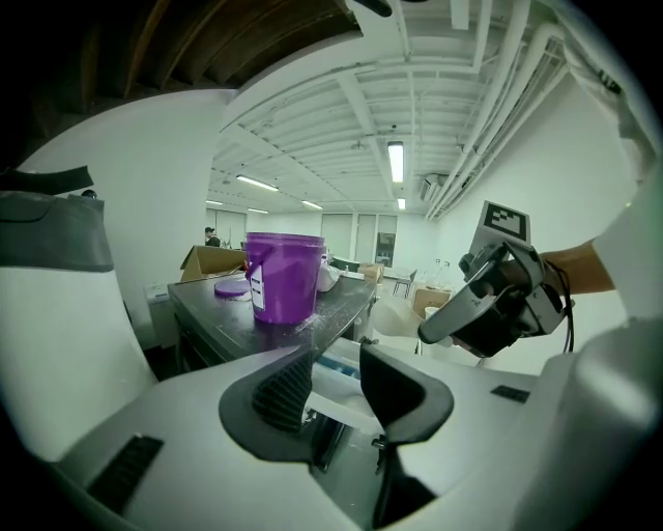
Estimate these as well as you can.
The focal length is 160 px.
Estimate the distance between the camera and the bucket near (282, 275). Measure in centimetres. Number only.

25.5

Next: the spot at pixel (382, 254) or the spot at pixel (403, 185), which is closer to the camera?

spot at pixel (403, 185)

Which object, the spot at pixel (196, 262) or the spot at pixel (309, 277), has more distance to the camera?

spot at pixel (196, 262)

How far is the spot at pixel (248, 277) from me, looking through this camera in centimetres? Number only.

27.2

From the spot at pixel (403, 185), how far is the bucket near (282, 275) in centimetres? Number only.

399.7

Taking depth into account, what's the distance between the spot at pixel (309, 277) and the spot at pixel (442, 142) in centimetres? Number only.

272.0

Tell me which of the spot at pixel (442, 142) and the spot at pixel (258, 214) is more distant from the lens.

spot at pixel (258, 214)

